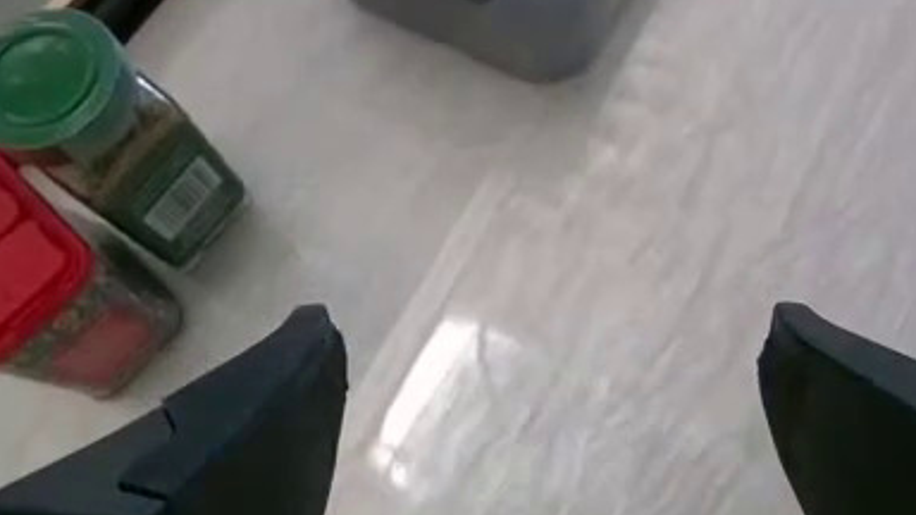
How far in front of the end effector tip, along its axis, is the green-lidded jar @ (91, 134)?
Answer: 11.6 cm
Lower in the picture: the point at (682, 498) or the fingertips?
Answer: the point at (682, 498)
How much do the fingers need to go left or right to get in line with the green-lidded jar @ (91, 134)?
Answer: 12.1 cm left
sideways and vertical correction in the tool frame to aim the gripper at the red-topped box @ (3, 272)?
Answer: 14.7 cm left, 3.6 cm down
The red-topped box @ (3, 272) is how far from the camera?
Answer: 22.0 cm
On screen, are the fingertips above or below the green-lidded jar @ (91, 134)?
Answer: below
